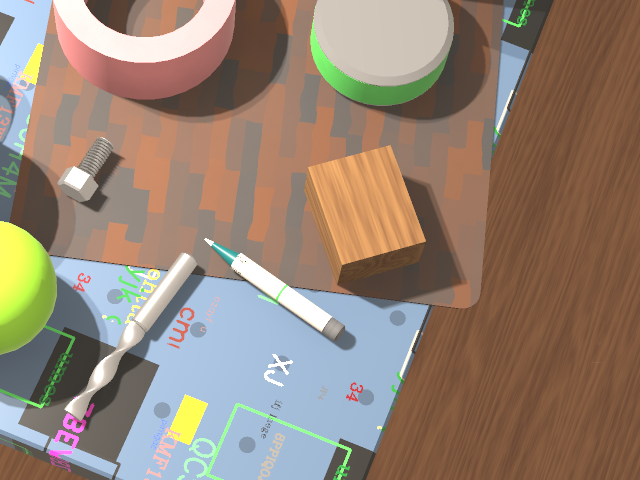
Range to the bolt at <86, 171>?
997 mm

What's the camera's distance to the block at <364, 214>?
979 mm

Is pixel <146, 96> further back in the scene than pixel <560, 358>?
no

Do you think the pen at <280, 292> or pixel <574, 443> is closer to the camera?
the pen at <280, 292>

Distance from the bolt at <86, 171> to the pen at <280, 292>?
134 mm

Camera-to-pixel <413, 88> range?
1026 mm

Range to pixel <482, 355>?
1639 mm

Looking at this photo, what's the depth of pixel <399, 206>?
983 mm

